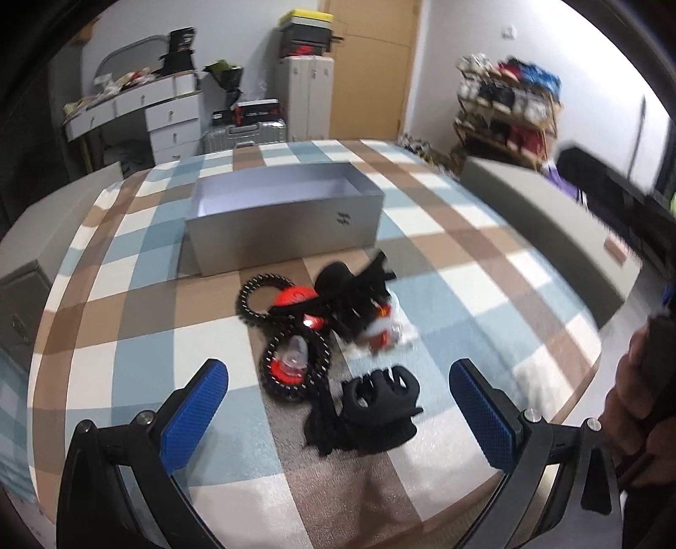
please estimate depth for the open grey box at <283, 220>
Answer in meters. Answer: ~0.217 meters
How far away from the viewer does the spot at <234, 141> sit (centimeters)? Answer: ~115.0 centimeters
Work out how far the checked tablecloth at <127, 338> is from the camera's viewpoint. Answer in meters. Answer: ~0.170 meters
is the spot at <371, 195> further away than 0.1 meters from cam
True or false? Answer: True
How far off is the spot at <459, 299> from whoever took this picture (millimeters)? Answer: ~235 millimeters
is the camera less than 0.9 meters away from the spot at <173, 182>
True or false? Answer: True
